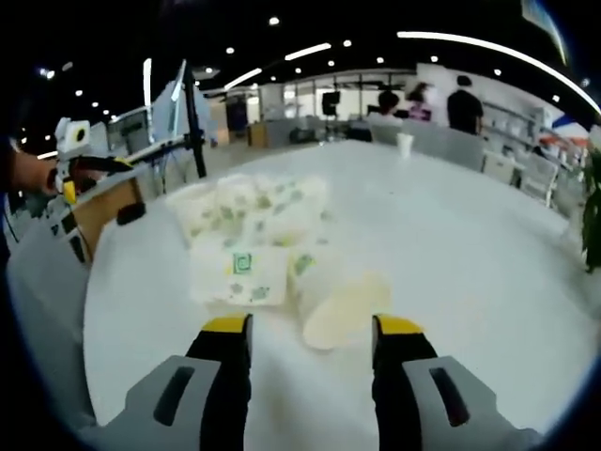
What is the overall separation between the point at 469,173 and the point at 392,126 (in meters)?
1.675

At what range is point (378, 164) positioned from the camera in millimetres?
585

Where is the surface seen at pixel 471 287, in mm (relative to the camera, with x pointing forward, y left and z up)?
(170, -189, -68)

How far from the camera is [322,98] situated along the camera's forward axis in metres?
4.039

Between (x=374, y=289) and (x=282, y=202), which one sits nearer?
(x=374, y=289)

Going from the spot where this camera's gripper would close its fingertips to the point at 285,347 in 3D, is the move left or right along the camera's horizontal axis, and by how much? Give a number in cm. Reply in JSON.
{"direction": "left", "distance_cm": 3.1}

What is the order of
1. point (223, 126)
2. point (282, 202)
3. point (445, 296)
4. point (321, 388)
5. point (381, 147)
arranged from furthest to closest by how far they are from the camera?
point (223, 126) > point (381, 147) > point (282, 202) > point (445, 296) > point (321, 388)

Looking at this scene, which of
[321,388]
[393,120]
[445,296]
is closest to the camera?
[321,388]

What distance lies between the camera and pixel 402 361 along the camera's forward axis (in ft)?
0.199

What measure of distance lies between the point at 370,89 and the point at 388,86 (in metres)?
0.529

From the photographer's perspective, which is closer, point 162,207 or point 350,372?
point 350,372

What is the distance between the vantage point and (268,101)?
4.927 m

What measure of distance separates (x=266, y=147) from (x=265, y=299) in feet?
17.698

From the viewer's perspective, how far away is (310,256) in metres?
0.149

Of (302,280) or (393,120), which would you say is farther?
(393,120)

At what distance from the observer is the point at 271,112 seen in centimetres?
501.2

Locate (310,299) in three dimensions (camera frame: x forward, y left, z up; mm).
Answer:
(123, 0, -45)

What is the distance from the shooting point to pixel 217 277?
0.445 ft

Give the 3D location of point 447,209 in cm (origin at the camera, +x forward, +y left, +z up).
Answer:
(32.6, -26.9, 3.7)

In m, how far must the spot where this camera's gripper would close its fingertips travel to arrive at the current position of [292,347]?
0.049

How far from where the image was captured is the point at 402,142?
0.721 metres

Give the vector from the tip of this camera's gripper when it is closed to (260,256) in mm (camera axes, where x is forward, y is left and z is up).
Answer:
(23, 50, 34)

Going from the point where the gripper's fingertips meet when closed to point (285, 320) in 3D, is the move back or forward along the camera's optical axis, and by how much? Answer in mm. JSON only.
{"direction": "forward", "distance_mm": 35}

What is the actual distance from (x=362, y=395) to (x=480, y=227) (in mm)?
345

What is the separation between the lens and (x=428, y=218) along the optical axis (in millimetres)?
300

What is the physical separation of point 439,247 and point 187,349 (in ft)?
1.044

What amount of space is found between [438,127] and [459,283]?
0.896 metres
